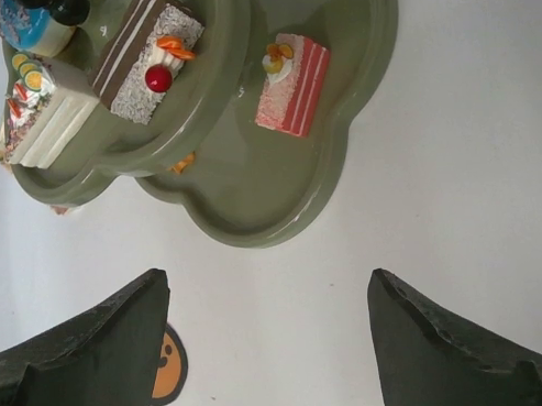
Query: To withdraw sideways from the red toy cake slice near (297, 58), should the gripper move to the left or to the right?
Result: left
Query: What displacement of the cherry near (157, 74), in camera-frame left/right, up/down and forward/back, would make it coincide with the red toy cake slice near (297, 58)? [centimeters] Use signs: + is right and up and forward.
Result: (7, 4, 9)
